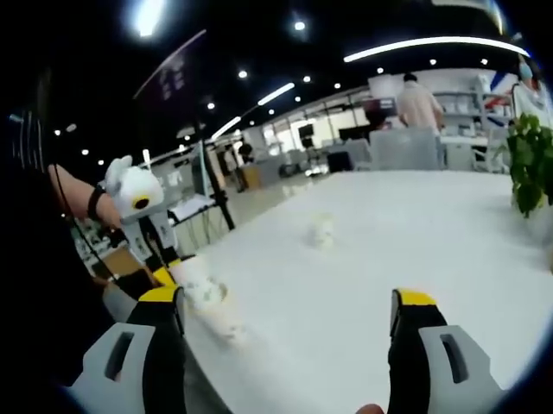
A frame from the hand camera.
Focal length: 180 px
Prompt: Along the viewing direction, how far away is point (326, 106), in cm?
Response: It's about 510.5 centimeters away.

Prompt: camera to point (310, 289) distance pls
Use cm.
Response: Roughly 33.9 centimeters.

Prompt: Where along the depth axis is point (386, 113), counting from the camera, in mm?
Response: About 2348 millimeters.

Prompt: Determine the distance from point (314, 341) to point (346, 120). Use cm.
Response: My estimate is 596.2 centimeters.

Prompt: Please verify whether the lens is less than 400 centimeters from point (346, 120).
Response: Nope.

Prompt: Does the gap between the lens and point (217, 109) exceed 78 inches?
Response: Yep.

